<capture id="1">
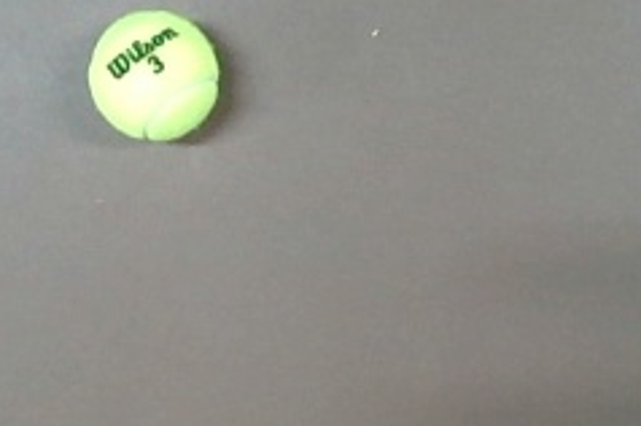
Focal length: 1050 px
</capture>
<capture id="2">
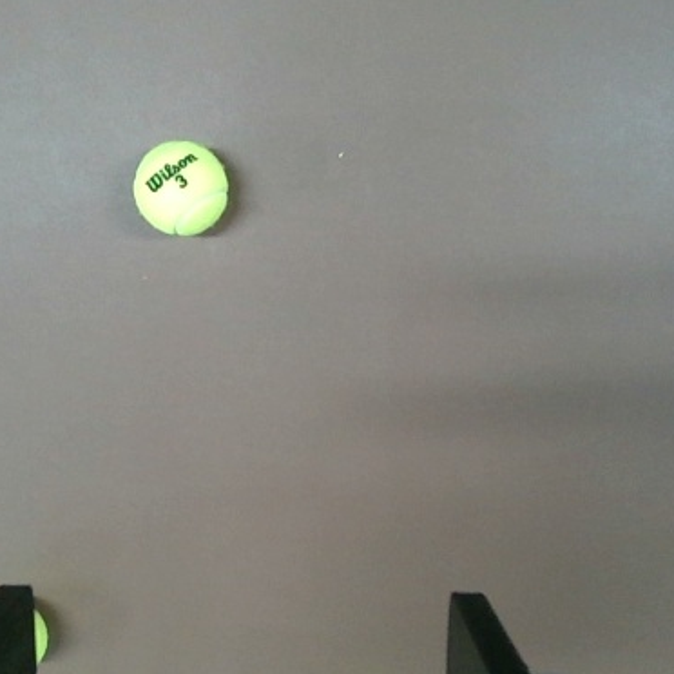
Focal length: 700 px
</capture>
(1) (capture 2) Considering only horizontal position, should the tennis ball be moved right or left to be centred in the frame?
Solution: right
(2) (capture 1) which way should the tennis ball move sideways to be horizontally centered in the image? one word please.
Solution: right
